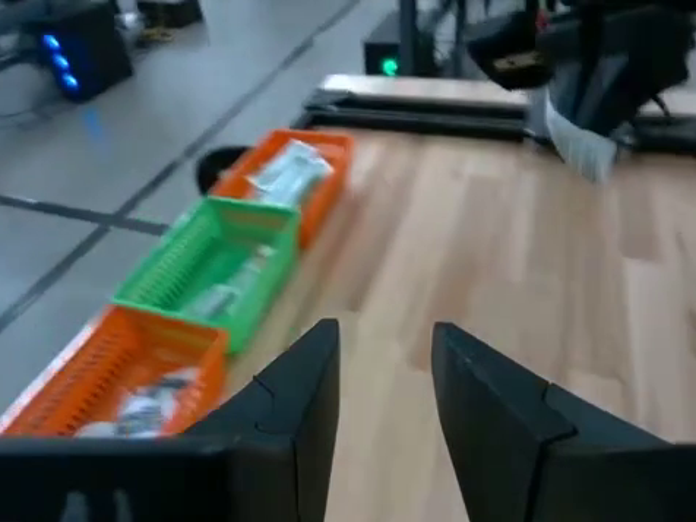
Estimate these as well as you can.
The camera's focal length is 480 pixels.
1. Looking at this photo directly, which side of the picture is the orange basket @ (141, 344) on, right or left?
left
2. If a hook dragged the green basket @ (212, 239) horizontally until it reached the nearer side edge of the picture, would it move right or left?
left
